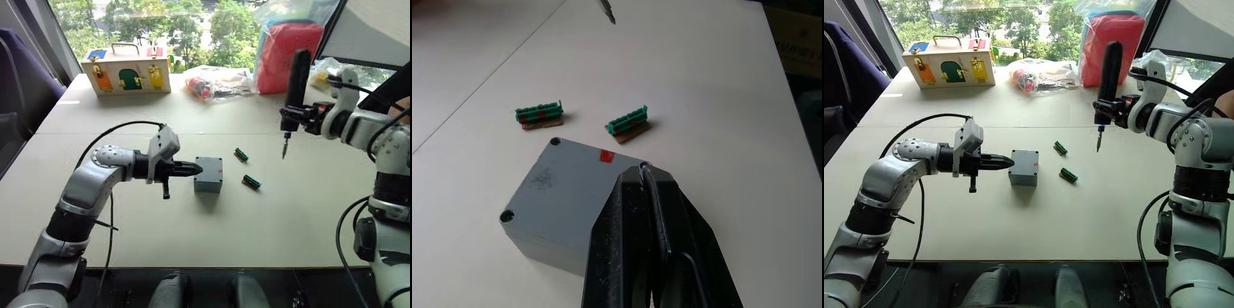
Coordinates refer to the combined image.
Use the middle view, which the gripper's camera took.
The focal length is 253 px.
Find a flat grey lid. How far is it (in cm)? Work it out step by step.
Position in the image: (565, 193)
Opposite edges: (539, 243), (596, 147)
Apparent size = √((596 - 539)² + (243 - 147)²) = 112 px
Physical size ≈ 7.1 cm
Depth = focal length · physical size / apparent size = 253 · 7.1 / 112 = 16.0 cm
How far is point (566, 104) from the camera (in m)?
0.292
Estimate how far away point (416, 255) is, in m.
0.179
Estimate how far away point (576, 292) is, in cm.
17.0
